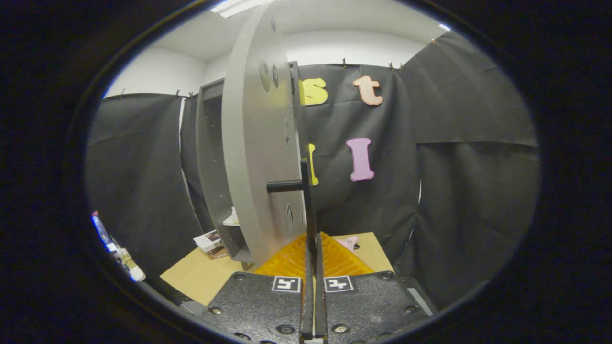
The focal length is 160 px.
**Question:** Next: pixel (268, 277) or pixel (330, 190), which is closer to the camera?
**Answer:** Pixel (268, 277)

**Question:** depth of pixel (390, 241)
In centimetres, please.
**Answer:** About 41.8 cm

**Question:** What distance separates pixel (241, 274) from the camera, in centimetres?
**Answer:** About 6.1 cm

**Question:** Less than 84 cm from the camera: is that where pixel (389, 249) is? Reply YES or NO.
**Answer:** YES

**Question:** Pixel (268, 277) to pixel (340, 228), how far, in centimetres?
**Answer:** About 40.1 cm

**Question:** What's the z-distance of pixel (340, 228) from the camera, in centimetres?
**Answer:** About 43.1 cm

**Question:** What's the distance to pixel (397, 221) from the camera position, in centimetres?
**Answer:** About 40.4 cm

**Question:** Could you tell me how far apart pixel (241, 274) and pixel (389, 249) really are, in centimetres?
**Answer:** About 51.7 cm

